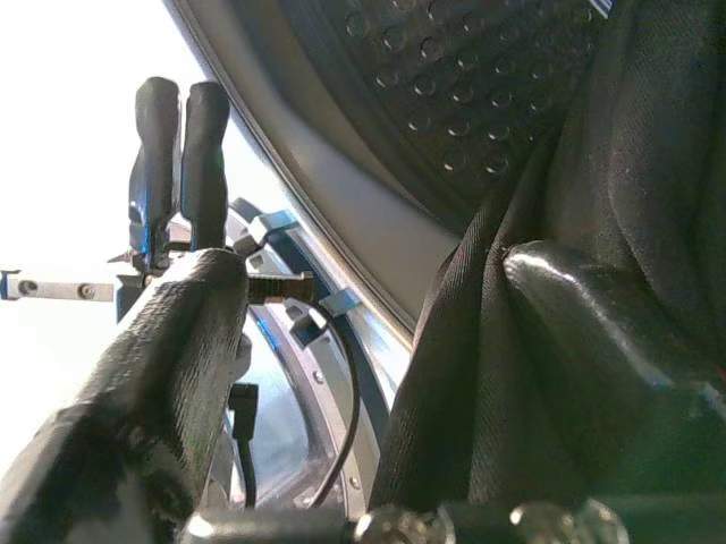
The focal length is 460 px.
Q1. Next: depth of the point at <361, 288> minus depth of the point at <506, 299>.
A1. 0.204 m

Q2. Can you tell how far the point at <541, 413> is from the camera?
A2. 0.088 m

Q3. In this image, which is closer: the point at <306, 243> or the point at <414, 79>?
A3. the point at <306, 243>

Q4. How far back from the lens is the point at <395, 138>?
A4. 0.434 m

